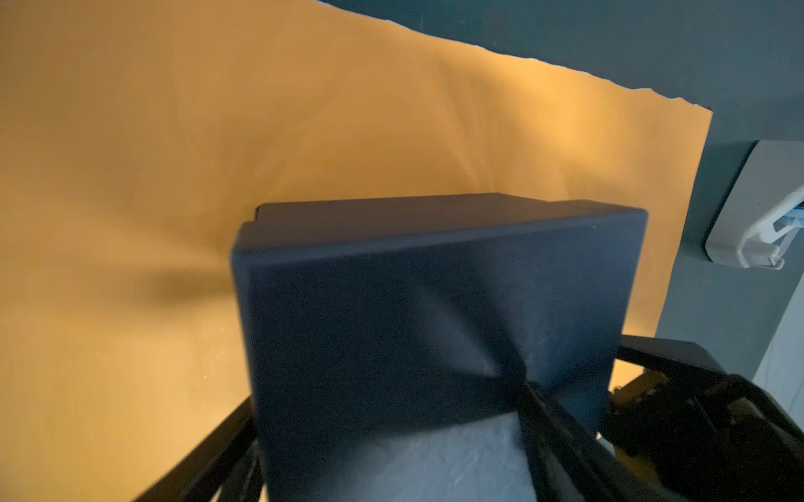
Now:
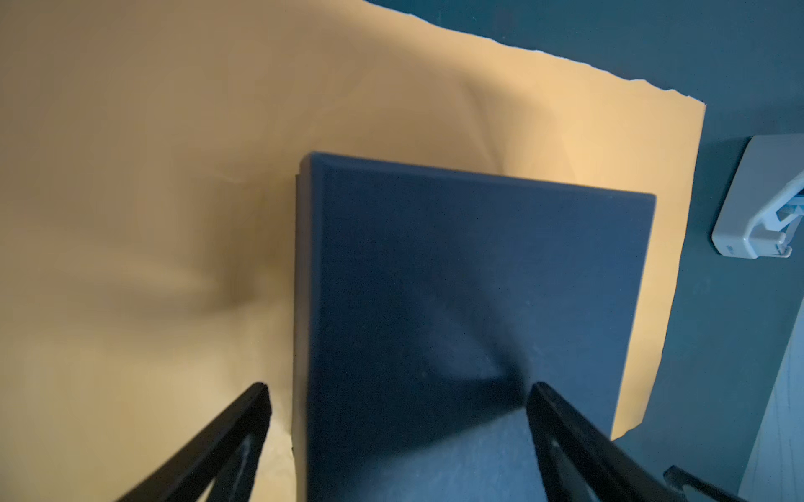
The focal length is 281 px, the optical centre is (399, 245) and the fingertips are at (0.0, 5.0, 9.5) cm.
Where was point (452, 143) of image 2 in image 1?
[434, 156]
